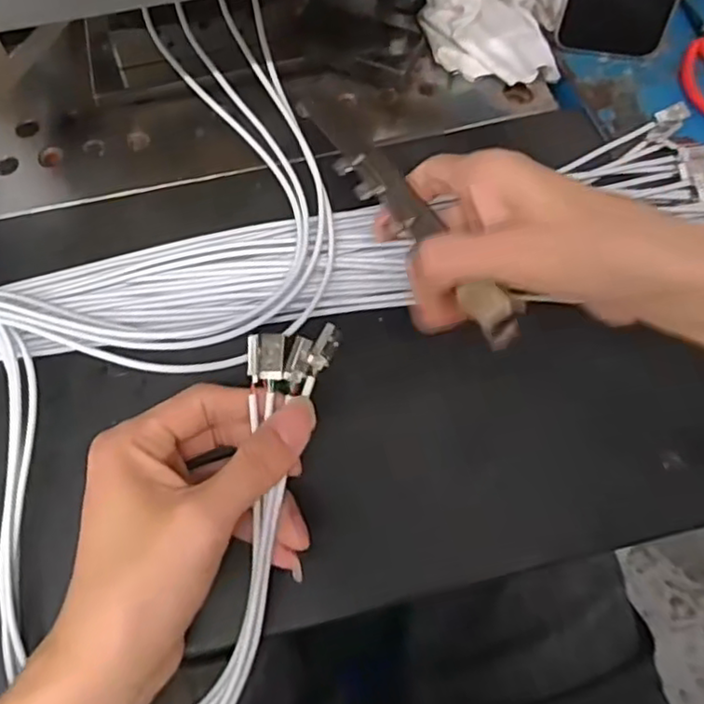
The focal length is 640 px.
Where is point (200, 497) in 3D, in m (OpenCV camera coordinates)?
(-0.063, 0.055, 0.269)

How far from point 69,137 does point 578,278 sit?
0.34 metres

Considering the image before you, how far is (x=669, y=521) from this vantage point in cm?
38.3

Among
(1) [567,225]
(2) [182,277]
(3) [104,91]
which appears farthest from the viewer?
(3) [104,91]

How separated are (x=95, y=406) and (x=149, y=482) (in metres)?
0.10

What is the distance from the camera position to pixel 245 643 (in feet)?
1.02

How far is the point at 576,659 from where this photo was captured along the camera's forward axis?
1.738 ft

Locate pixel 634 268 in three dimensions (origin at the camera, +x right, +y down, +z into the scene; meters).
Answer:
(0.109, -0.037, 0.271)

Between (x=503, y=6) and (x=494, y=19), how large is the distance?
0.037 ft

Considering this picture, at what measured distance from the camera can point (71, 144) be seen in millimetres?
405

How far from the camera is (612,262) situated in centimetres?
27.3

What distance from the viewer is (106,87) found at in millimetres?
414

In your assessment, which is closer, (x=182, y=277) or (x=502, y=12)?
(x=182, y=277)

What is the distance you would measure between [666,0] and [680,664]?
0.91 metres

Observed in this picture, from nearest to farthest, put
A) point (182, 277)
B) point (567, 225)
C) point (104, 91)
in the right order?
point (567, 225) → point (182, 277) → point (104, 91)

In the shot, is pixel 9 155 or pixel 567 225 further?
pixel 9 155

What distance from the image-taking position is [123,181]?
0.40 meters

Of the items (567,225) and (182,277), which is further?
(182,277)

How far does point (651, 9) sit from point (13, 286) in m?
0.46

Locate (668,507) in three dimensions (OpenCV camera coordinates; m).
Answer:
(0.158, 0.072, 0.382)

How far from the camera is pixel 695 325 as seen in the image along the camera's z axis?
0.968ft

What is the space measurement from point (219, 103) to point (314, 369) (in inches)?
7.47

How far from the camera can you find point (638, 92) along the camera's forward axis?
0.45 meters
